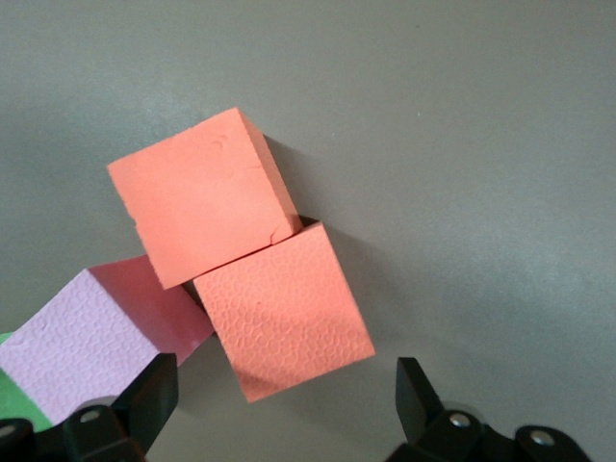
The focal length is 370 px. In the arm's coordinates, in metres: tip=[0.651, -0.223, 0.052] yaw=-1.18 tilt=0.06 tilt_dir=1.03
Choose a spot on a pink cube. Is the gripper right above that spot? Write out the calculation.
Pink cube: pixel (88, 346)
Spot straight below the gripper: (287, 375)
Gap right in the image: about -0.085 m
Gap up in the image: about 0.016 m
Image right, in the arm's axes = (cos(yaw), sin(yaw)) = (cos(-1.18), sin(-1.18)) = (0.381, -0.925)
Image up, in the arm's axes = (-sin(yaw), cos(yaw)) = (0.925, 0.381)
Move = gap right * image right + gap up * image up = -0.085 * (0.381, -0.925) + 0.016 * (0.925, 0.381) = (-0.018, 0.085) m
Goal = tip + move = (0.651, -0.223) + (-0.018, 0.085) = (0.633, -0.138) m
Length of the move = sqrt((-0.018)^2 + 0.085^2) = 0.087 m
Lined up (within 0.02 m)? 0.087 >= 0.02, so no
